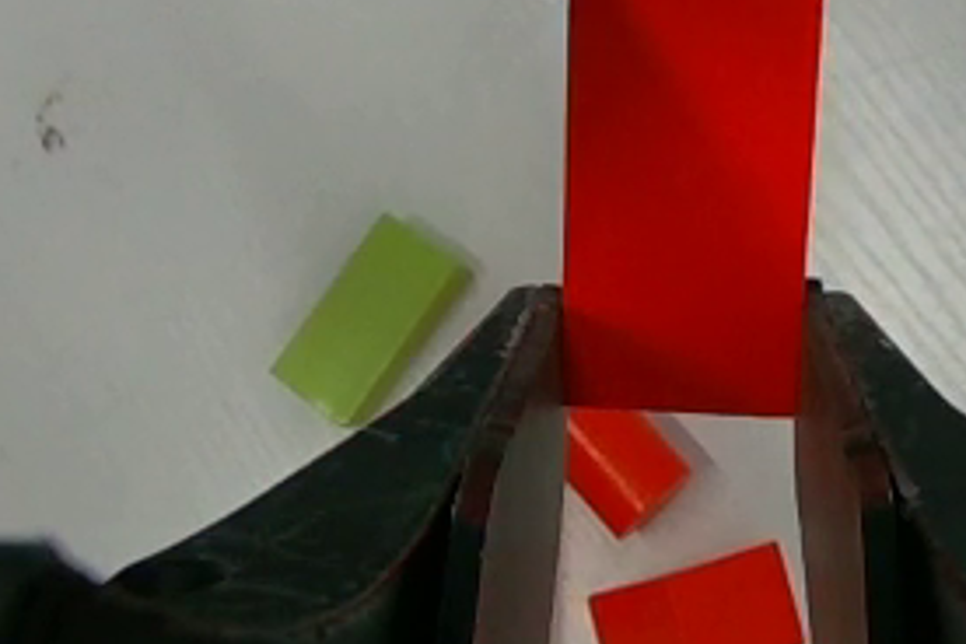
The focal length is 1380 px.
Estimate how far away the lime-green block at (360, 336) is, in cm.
34.0
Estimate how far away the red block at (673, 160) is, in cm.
13.6
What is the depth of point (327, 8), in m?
0.381
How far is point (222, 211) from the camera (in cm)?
37.1
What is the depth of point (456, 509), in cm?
8.6
